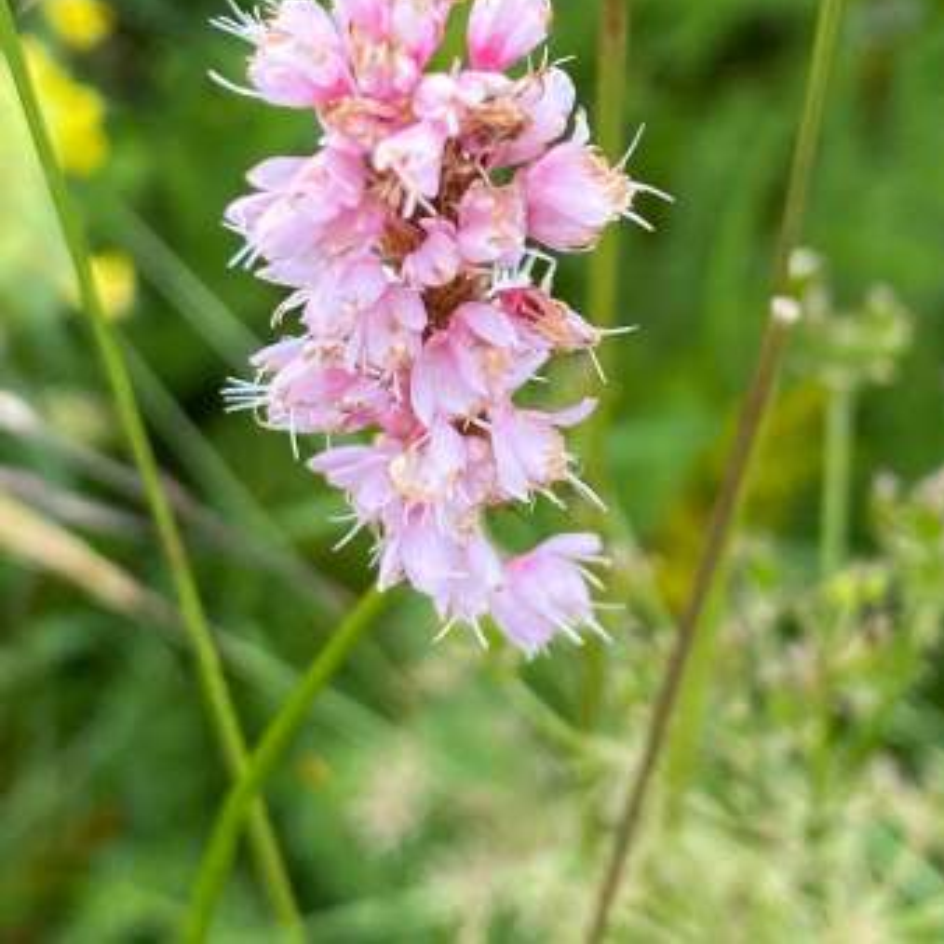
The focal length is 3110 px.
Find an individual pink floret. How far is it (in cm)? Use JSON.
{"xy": [573, 196], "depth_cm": 14.5}
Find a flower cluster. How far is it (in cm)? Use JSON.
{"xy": [425, 269], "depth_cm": 14.1}
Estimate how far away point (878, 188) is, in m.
0.29
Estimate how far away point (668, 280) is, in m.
0.30
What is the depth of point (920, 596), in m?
0.19
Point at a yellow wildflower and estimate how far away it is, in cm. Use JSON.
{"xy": [68, 113], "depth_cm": 27.8}
